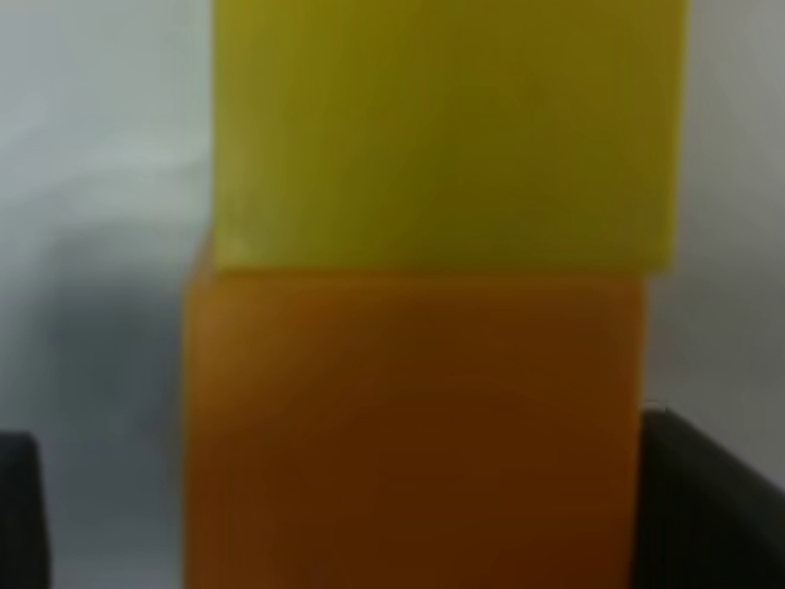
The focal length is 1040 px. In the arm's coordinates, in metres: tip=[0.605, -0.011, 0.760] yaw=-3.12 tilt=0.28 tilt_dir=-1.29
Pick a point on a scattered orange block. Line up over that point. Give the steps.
Scattered orange block: pixel (411, 442)
Spot straight below the gripper: (314, 482)
Offset right in the picture ≈ 0.010 m
Offset up in the picture ≈ 0.010 m
Picture right, in the arm's axes = (cos(yaw), sin(yaw)) = (cos(-3.12), sin(-3.12)) = (-1.000, -0.022)
Picture up, in the arm's axes = (-sin(yaw), cos(yaw)) = (0.022, -1.000)
Move = offset right · picture right + offset up · picture up = 0.010 · (-1.000, -0.022) + 0.010 · (0.022, -1.000) = (-0.010, -0.010) m
New position = tip + move = (0.605, -0.011) + (-0.010, -0.010) = (0.595, -0.021) m
Distance to move = √((-0.010)² + (-0.010)²) = 0.014 m
Lined up already (within 0.02 m)? 0.014 < 0.02, so yes
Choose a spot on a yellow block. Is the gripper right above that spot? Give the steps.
Yellow block: pixel (447, 35)
Spot straight below the gripper: (314, 482)
Offset right in the picture ≈ 0.013 m
Offset up in the picture ≈ 0.050 m
Picture right, in the arm's axes = (cos(yaw), sin(yaw)) = (cos(-3.12), sin(-3.12)) = (-1.000, -0.022)
Picture up, in the arm's axes = (-sin(yaw), cos(yaw)) = (0.022, -1.000)
Move = offset right · picture right + offset up · picture up = 0.013 · (-1.000, -0.022) + 0.050 · (0.022, -1.000) = (-0.012, -0.050) m
New position = tip + move = (0.605, -0.011) + (-0.012, -0.050) = (0.593, -0.061) m
Distance to move = √((-0.012)² + (-0.050)²) = 0.051 m
Lined up (within 0.02 m)? 0.051 ≥ 0.02, so no
